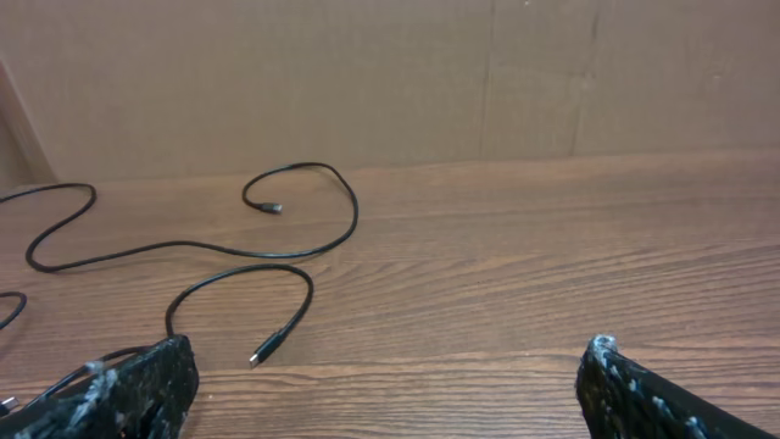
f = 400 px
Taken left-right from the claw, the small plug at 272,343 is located 9.3 centimetres left.
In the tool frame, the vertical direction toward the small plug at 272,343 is down.
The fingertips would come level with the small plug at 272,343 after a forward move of 16.5 centimetres.
